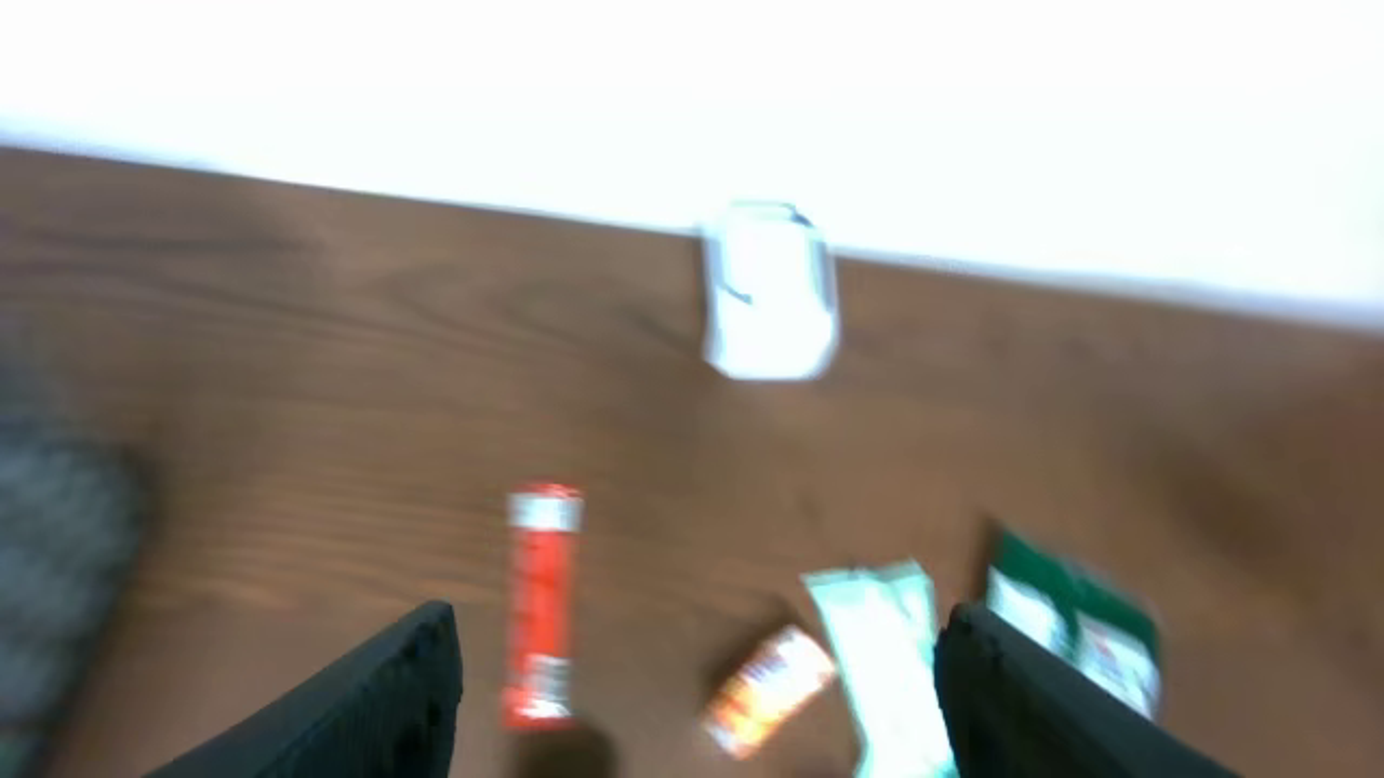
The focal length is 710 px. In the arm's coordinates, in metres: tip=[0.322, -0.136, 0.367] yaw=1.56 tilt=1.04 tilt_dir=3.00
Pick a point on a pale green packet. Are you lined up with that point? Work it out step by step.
Pale green packet: at (872, 601)
Where the gripper would land if it went straight down: below the picture
Error right in the picture ≈ 0.203 m
Error up in the picture ≈ 0.114 m
Picture right, in the arm's axes = (cos(yaw), sin(yaw)) = (cos(1.56), sin(1.56)) = (0.011, 1.000)
Picture up, in the arm's axes = (-sin(yaw), cos(yaw)) = (-1.000, 0.011)
Move = error right · picture right + error up · picture up = 0.203 · (0.011, 1.000) + 0.114 · (-1.000, 0.011) = (-0.112, 0.204) m
Target = tip + move = (0.322, -0.136) + (-0.112, 0.204) = (0.210, 0.068) m
Length of the move = √((-0.112)² + 0.204²) = 0.233 m
Lined up (within 0.02 m)? 0.233 ≥ 0.02, so no
